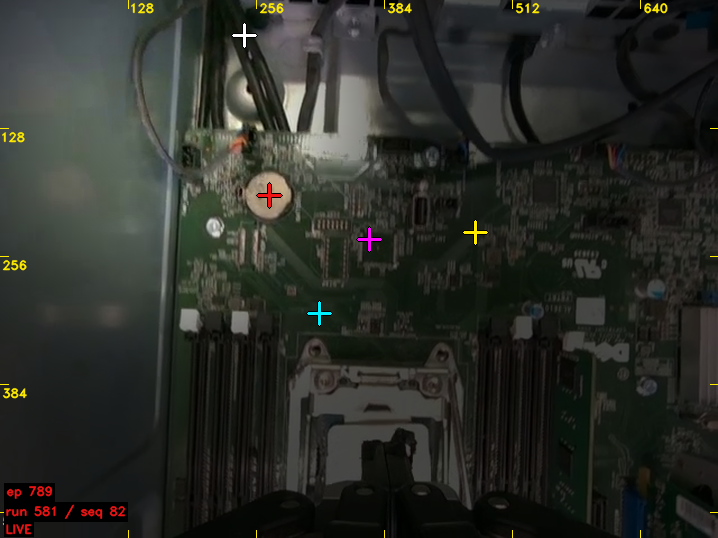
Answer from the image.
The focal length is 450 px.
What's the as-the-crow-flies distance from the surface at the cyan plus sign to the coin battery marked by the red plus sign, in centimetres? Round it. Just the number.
6
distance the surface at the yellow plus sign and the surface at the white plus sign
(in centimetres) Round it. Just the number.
14
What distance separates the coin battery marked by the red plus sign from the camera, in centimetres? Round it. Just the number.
19
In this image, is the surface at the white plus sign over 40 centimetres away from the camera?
nope
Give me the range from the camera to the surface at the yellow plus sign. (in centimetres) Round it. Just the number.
20
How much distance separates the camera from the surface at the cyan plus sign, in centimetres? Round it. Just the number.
20
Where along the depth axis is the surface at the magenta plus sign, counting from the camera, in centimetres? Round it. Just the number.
20
